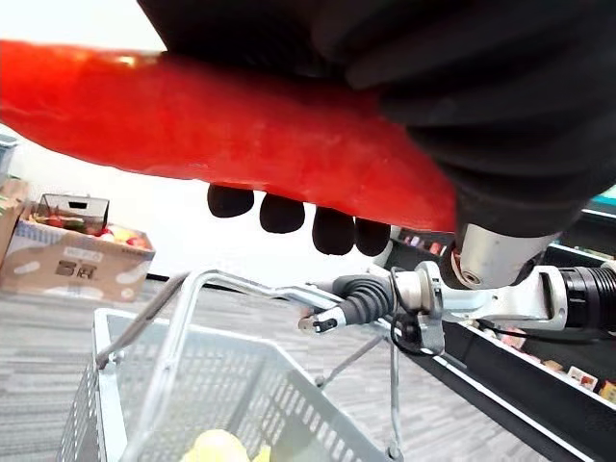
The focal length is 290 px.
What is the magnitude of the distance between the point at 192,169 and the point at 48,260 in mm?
1608

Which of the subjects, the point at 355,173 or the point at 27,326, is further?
the point at 27,326

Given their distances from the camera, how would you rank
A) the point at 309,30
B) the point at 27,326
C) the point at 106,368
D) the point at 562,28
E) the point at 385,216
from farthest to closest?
the point at 27,326 > the point at 106,368 > the point at 385,216 > the point at 309,30 > the point at 562,28

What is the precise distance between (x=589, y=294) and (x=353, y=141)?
1.176 feet

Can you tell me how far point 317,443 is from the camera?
1.182 feet

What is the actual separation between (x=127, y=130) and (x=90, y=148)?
14 millimetres

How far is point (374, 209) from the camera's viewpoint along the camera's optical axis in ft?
0.297

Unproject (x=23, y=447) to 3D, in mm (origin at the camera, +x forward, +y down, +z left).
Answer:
(622, 454, 641)

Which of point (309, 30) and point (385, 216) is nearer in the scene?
point (309, 30)

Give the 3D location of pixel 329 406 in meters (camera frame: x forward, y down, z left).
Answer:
(0.364, 0.207, -0.017)

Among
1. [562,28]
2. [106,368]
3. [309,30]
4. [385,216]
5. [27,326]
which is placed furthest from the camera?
[27,326]

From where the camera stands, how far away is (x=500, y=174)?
6.0cm

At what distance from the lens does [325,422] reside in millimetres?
361

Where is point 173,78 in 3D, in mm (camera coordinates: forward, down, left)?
(77, -42, 37)

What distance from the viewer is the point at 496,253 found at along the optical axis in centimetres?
8.7

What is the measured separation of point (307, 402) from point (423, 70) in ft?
1.374

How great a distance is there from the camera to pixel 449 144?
2.38 inches

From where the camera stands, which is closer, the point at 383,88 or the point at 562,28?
the point at 562,28

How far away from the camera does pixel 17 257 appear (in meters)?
1.183

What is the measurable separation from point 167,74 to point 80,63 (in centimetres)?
2.3

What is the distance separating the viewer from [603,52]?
0.135 ft

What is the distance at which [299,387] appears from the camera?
0.405m
